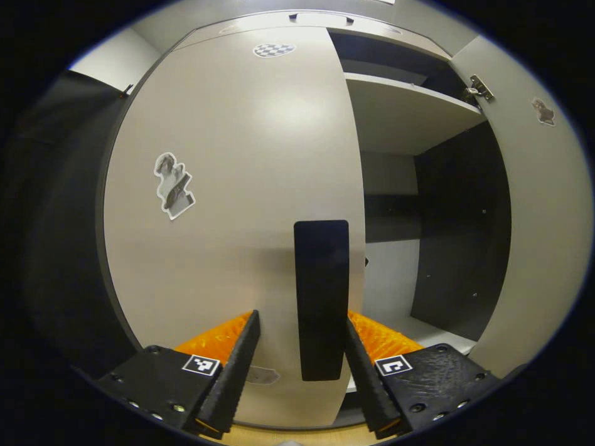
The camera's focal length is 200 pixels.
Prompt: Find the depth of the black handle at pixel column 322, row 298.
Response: The camera is separated from the black handle at pixel column 322, row 298 by 11.4 centimeters.

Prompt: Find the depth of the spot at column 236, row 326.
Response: The camera is separated from the spot at column 236, row 326 by 12.2 centimeters.

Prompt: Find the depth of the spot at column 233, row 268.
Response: The camera is separated from the spot at column 233, row 268 by 14.7 centimeters.

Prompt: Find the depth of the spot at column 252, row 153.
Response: The camera is separated from the spot at column 252, row 153 by 14.8 centimeters.

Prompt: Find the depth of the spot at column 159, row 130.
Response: The camera is separated from the spot at column 159, row 130 by 14.4 centimeters.

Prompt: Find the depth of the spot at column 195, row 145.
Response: The camera is separated from the spot at column 195, row 145 by 14.6 centimeters.

